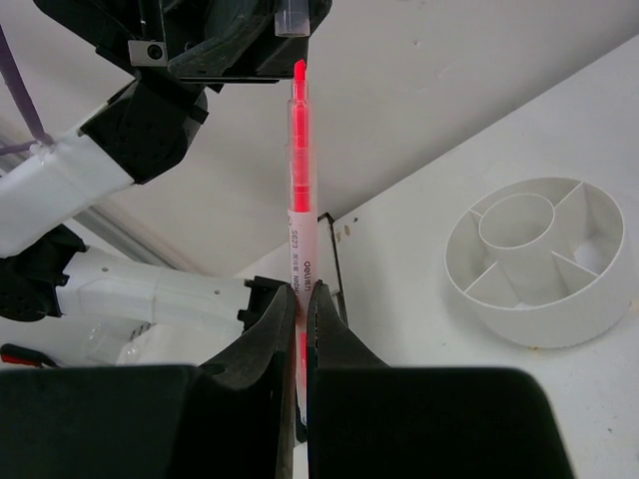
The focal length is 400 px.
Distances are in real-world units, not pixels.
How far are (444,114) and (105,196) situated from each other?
52.3cm

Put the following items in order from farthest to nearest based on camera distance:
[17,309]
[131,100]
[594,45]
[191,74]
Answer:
[594,45], [17,309], [131,100], [191,74]

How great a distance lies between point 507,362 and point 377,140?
40.8 cm

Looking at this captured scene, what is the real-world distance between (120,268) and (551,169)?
20.75 inches

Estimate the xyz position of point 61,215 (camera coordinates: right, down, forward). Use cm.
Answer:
(-22.2, -2.3, 33.3)

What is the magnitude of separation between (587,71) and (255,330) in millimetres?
677

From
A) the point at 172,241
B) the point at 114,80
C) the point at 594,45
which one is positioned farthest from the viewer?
the point at 172,241

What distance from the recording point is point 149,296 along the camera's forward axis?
41.3 cm

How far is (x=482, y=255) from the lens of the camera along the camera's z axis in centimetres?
40.7

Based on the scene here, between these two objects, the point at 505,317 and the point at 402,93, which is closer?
the point at 505,317

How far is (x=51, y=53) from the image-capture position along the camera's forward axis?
52.6cm

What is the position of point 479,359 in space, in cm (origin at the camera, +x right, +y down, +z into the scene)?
(16.2, 12.0, 40.1)

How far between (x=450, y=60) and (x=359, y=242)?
30.9 cm

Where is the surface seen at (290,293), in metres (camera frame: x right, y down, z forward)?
(-0.010, 0.017, 0.130)

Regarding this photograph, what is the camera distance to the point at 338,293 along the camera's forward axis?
1.955ft

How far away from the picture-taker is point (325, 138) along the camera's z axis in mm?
649

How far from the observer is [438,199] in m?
0.593

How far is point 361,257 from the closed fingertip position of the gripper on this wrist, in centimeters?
47.3

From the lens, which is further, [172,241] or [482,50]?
[172,241]

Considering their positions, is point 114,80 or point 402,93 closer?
point 114,80

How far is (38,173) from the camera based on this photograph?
305mm

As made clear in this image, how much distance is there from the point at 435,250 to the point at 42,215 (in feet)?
1.447

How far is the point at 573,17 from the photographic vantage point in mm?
564

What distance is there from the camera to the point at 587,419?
31.6cm

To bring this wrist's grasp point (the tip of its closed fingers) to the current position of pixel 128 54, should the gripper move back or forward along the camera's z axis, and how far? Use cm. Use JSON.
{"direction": "forward", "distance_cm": 10.4}

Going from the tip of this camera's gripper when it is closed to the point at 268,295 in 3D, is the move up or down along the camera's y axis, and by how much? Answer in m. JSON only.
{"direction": "down", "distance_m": 0.042}

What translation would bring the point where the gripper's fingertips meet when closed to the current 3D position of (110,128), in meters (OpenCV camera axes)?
(-0.143, -0.099, 0.126)
